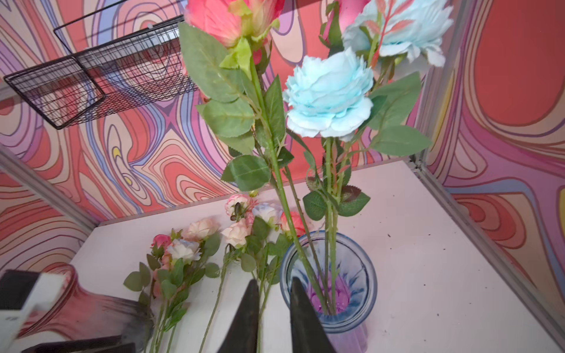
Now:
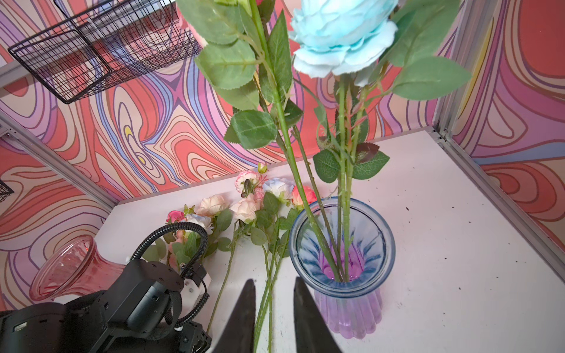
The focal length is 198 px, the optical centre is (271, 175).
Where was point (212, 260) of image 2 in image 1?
[199, 287]
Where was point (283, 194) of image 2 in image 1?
[272, 219]
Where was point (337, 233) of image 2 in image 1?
[325, 265]
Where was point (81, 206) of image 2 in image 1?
[58, 228]
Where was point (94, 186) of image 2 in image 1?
[74, 206]
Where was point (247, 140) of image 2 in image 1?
[243, 183]
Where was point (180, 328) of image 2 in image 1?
out of view
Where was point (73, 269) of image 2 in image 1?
[51, 303]
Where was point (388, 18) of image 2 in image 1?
[365, 95]
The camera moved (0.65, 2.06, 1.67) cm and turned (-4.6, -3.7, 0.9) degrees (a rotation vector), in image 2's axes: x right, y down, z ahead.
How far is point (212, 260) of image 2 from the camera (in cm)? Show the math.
Same point in image 1: (199, 287)
Lens distortion: small, but non-square pixels can throw off triangulation
Estimated depth ~ 49.0 cm
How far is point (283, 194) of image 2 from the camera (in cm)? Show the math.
Same point in image 1: (272, 219)
Lens distortion: small
With the camera's turn undone = (272, 219) rotated by (4.6, 3.7, -0.9) degrees = (285, 203)
Parallax in y = 203 - 194 = 9 px, too small to triangulate
Estimated depth ~ 50.9 cm
